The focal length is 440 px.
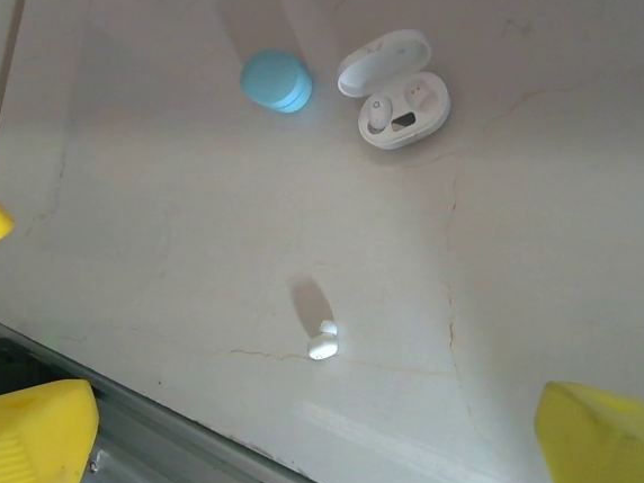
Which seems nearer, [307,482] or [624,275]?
[624,275]

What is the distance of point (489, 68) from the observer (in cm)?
27.6

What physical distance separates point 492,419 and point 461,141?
165 millimetres

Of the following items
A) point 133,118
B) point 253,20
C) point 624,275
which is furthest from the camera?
point 133,118

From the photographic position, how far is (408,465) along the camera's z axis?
0.27 m

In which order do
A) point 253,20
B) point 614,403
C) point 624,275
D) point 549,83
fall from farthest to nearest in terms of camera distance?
point 253,20, point 549,83, point 624,275, point 614,403

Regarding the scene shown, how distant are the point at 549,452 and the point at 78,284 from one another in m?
0.48

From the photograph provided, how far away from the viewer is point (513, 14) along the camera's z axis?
0.27m

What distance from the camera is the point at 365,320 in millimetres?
293

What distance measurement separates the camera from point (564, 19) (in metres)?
0.26

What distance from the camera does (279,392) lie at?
31.8 centimetres

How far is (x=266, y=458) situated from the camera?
317 mm

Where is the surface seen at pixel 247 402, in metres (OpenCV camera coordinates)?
(-0.057, 0.122, 0.331)

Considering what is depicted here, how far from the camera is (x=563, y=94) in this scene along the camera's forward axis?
25.2 cm

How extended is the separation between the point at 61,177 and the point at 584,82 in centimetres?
52.6

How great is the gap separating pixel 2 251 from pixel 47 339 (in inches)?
6.62

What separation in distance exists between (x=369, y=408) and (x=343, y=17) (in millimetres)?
283

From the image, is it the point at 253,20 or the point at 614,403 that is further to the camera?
the point at 253,20

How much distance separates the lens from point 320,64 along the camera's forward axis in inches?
13.47

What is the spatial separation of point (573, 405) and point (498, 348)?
0.584 feet

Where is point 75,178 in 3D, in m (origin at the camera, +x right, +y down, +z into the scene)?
(-0.282, -0.072, 0.497)

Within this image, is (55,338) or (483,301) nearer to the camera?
(483,301)

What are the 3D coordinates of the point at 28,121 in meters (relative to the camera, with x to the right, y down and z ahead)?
(-0.391, -0.161, 0.575)
